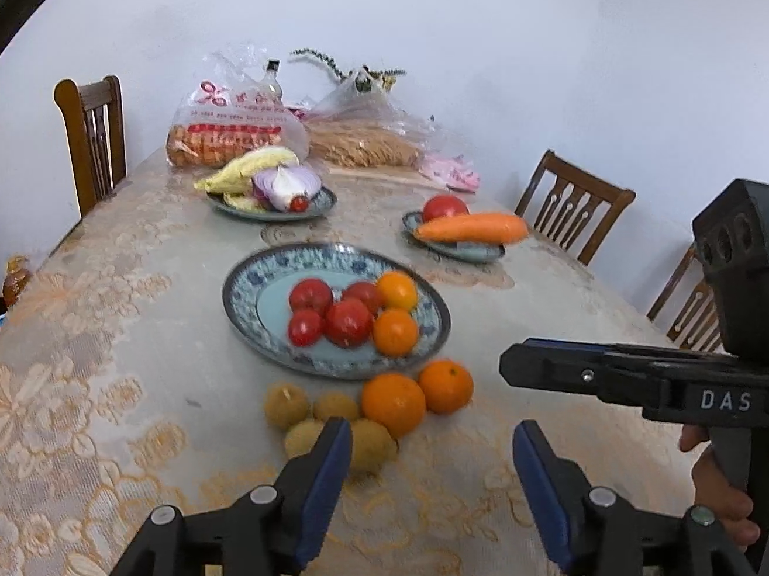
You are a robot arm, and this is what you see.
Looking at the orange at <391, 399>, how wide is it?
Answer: 3.5 centimetres
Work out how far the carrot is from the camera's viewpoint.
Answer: 45.0 centimetres
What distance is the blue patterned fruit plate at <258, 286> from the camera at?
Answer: 25.8 centimetres
